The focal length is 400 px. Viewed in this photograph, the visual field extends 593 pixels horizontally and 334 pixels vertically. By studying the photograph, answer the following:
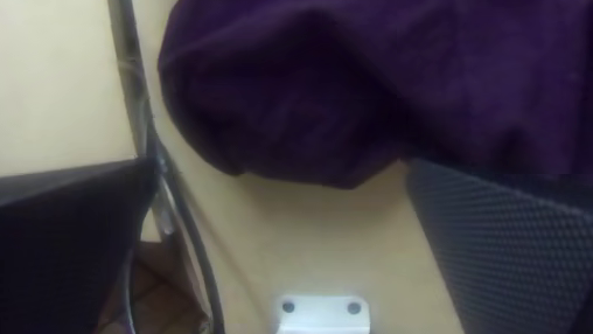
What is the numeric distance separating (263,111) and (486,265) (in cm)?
10.6

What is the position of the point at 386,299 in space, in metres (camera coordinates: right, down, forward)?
(0.052, 0.080, 0.223)

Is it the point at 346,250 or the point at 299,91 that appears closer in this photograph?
the point at 299,91

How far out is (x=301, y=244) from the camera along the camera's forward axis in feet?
0.73

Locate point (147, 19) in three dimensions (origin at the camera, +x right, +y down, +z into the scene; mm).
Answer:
(-84, -80, 202)

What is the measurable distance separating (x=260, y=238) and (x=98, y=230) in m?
0.16

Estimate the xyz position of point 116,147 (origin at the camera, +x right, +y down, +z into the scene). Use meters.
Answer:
(-0.115, -0.008, 0.239)

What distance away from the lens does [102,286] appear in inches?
3.19

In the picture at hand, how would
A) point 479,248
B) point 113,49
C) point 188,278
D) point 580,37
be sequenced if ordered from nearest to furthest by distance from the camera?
point 479,248 < point 580,37 < point 113,49 < point 188,278

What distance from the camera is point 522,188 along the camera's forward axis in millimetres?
65

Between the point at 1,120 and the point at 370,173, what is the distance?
0.30m

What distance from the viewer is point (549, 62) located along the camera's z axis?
5.06 inches

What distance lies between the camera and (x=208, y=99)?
0.520ft

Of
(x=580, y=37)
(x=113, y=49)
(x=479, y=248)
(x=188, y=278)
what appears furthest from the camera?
(x=188, y=278)

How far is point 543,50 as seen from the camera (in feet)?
0.42

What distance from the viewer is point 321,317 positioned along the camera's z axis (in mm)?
233

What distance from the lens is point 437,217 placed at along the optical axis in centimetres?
9.7

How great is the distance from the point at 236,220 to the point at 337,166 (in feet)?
0.28

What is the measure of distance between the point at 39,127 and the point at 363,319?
0.856ft

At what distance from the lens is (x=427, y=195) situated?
0.10m

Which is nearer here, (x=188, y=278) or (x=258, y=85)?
(x=258, y=85)

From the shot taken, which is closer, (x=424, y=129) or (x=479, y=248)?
(x=479, y=248)

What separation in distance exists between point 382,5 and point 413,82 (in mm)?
31
